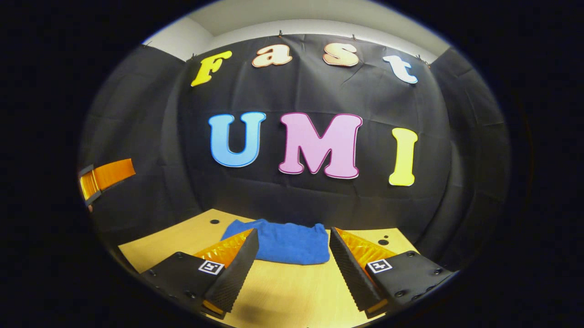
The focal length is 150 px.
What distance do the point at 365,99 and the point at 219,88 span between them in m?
0.80

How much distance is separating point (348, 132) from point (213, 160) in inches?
27.49

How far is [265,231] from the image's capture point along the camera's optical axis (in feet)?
2.01

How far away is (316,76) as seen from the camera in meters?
0.59

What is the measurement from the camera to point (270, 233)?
0.59 metres

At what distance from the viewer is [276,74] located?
24.67 inches

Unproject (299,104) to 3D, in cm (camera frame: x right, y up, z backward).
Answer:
(2.9, 33.6, -62.1)

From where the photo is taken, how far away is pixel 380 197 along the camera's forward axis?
596 mm

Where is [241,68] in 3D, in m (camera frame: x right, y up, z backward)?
(-0.305, 0.665, -0.632)

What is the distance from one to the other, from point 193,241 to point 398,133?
3.481 ft

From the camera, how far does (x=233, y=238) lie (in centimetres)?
11.2

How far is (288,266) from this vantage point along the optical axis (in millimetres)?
383

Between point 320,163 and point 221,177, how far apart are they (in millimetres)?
522

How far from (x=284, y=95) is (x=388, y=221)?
90.7 centimetres

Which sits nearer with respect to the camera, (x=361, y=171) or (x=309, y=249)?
(x=309, y=249)

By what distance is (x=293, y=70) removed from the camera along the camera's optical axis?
24.02 inches

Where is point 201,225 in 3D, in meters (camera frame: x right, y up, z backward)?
(-0.456, -0.325, -0.569)

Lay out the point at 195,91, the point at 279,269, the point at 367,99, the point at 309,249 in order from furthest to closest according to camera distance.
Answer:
1. the point at 195,91
2. the point at 367,99
3. the point at 309,249
4. the point at 279,269

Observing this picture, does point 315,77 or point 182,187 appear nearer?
point 315,77

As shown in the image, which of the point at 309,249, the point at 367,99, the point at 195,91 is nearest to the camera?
the point at 309,249

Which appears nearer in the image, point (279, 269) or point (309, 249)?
point (279, 269)

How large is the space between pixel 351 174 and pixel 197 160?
822 millimetres

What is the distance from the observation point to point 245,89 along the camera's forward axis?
65.8cm
